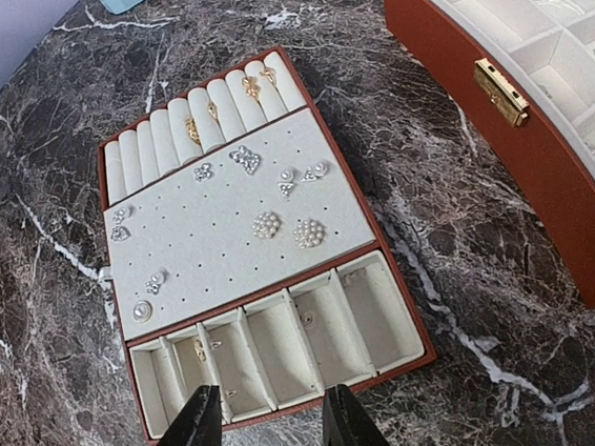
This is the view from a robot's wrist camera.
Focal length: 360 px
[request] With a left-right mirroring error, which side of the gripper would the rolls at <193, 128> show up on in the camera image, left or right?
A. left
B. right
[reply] B
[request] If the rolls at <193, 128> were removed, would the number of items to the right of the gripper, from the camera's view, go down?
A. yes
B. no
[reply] B
